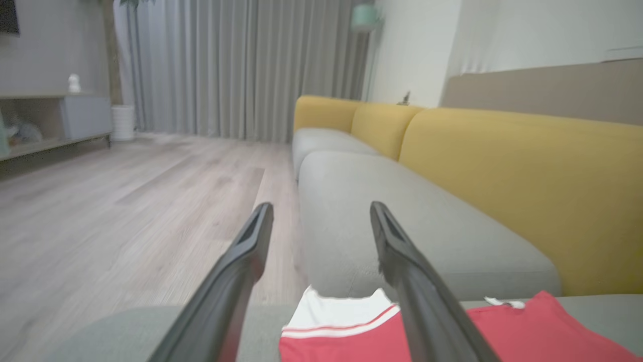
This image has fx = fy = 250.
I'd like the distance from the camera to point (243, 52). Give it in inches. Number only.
118.9
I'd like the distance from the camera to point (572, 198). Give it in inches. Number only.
22.7
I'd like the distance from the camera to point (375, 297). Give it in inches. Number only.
13.8
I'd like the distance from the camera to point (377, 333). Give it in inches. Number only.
11.3
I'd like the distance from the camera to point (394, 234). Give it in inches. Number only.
3.6
